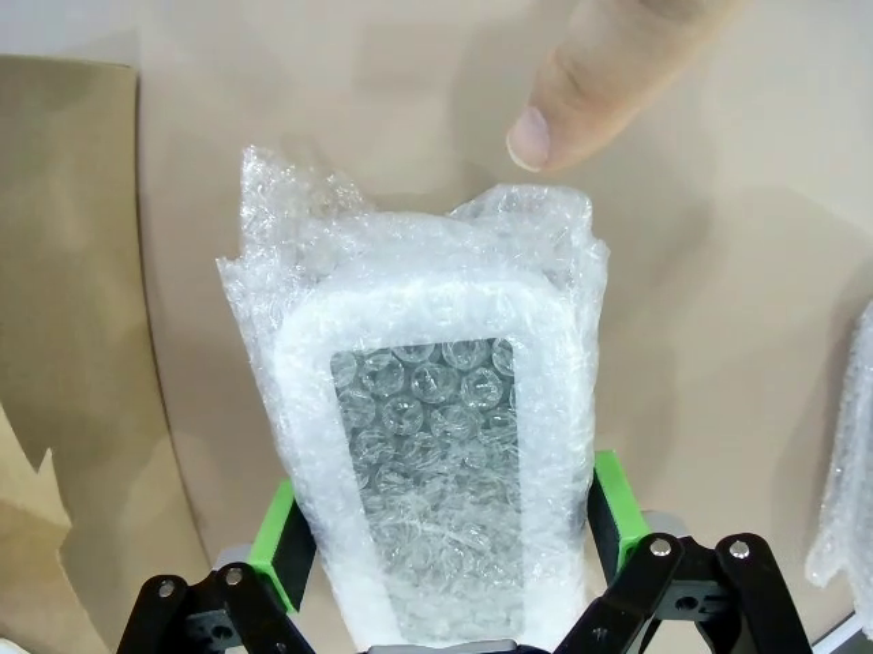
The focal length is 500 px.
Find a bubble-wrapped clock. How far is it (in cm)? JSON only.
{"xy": [423, 346], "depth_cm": 10.0}
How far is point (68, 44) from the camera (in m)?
0.129
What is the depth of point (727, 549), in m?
0.086
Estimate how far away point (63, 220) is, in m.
0.112
